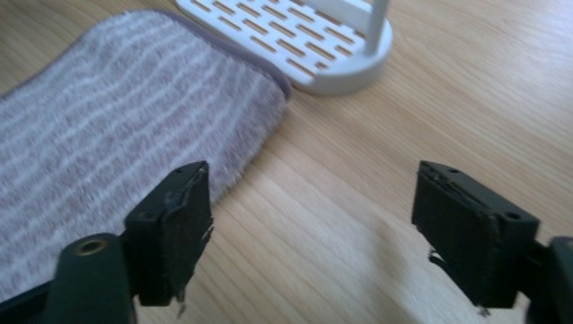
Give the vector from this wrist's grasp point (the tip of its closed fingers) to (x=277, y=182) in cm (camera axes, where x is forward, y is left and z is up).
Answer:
(2.9, 1.3, -0.4)

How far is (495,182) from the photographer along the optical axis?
133mm

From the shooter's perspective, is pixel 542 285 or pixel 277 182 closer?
pixel 542 285

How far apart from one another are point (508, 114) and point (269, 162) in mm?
125

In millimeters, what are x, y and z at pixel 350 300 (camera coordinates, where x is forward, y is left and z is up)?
(116, -26, -55)

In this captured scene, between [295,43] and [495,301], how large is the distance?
6.27 inches

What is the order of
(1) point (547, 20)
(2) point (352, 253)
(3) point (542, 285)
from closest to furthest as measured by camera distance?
(3) point (542, 285), (2) point (352, 253), (1) point (547, 20)

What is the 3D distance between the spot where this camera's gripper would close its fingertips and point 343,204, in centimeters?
3.1

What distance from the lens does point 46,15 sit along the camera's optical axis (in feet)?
0.713

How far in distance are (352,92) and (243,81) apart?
5.9cm

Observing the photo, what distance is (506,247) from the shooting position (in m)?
0.064

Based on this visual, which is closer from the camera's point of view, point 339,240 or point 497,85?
point 339,240

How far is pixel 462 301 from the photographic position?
11.3 centimetres

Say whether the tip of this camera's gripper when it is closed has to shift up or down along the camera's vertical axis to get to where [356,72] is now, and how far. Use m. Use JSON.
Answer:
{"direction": "up", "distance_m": 0.052}

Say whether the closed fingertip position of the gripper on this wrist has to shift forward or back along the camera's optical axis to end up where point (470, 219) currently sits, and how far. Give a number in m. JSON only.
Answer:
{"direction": "back", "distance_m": 0.042}

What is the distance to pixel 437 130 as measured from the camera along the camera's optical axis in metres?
0.148

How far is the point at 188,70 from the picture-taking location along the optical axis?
0.158 m

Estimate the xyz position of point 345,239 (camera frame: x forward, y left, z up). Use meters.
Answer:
(0.127, -0.026, -0.034)

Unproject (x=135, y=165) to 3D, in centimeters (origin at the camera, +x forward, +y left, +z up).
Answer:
(13.7, 7.0, -0.2)

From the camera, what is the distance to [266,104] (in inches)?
5.62

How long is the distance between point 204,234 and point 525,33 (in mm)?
212

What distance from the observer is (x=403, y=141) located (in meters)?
0.147

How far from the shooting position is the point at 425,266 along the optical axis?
120 millimetres

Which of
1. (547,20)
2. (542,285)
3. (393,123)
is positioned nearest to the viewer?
(542,285)

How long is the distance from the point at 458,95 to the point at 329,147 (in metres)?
0.077

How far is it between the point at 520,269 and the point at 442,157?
8.4cm

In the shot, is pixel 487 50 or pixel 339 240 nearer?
pixel 339 240
